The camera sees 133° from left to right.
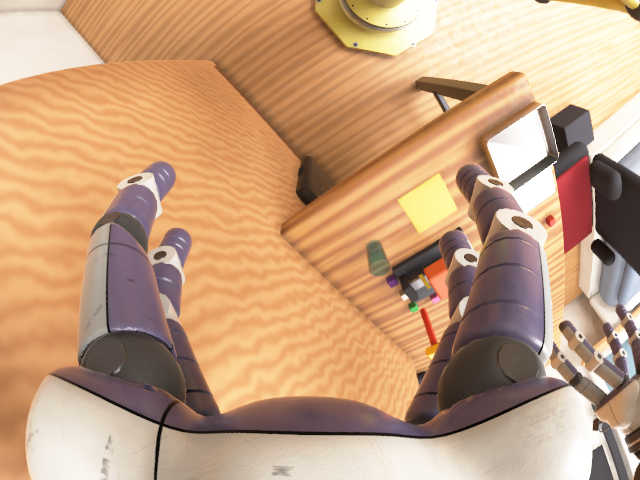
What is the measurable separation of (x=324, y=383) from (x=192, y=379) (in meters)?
0.498

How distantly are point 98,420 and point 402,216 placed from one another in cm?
73.3

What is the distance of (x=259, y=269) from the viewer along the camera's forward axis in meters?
0.579

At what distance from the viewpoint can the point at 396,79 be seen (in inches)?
45.43

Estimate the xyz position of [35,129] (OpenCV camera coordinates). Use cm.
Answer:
(-43.1, -16.7, 23.3)

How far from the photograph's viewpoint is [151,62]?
0.605 metres

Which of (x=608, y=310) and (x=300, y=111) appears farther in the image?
(x=608, y=310)

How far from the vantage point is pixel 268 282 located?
0.581 m

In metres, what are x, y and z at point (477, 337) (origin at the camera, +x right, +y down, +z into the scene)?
(0.042, 0.026, 0.062)

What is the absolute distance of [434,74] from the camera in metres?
1.125

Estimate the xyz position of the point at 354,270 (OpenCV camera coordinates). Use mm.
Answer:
(102, 90, 813)

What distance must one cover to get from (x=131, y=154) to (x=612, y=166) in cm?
150.0

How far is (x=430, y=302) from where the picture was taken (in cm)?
90.3

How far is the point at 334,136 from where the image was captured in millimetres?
1328

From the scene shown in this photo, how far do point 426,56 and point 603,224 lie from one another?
1.187 metres

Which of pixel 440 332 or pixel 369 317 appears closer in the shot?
pixel 369 317

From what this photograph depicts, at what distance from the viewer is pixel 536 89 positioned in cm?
109.3

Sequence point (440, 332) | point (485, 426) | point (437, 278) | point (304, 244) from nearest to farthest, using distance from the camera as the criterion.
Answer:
1. point (485, 426)
2. point (437, 278)
3. point (304, 244)
4. point (440, 332)

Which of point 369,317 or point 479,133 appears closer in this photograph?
point 479,133

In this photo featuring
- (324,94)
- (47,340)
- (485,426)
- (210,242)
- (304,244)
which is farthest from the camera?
(324,94)

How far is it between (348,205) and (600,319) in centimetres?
326.9

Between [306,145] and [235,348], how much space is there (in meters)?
1.156

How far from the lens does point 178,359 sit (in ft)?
0.363
